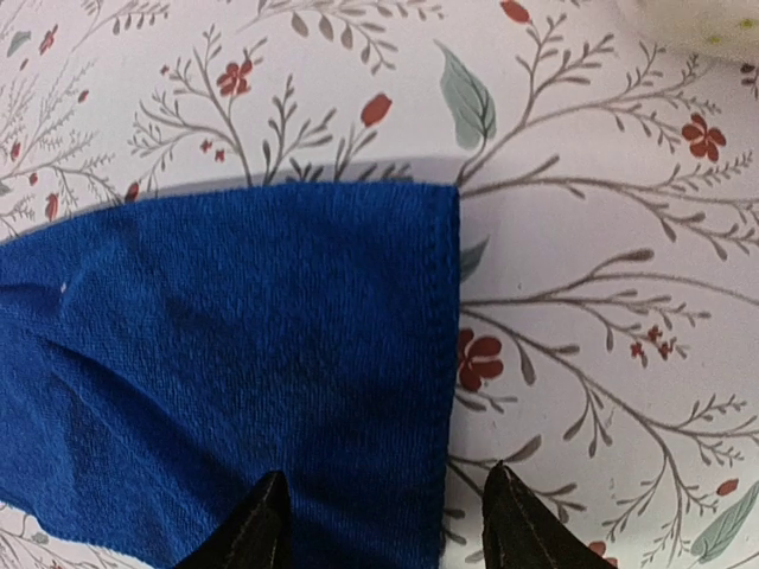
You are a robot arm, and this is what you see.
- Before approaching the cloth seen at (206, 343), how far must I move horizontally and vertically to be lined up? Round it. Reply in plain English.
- Getting the TCP in line with the cloth seen at (206, 343) takes 5 cm to the left and 3 cm up.
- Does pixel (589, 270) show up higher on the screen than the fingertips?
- Yes.
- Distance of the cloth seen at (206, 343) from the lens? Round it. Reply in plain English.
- The distance between the camera and the cloth seen at (206, 343) comes out to 10 cm.
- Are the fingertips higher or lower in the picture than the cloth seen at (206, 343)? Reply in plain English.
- The fingertips are lower in the picture.
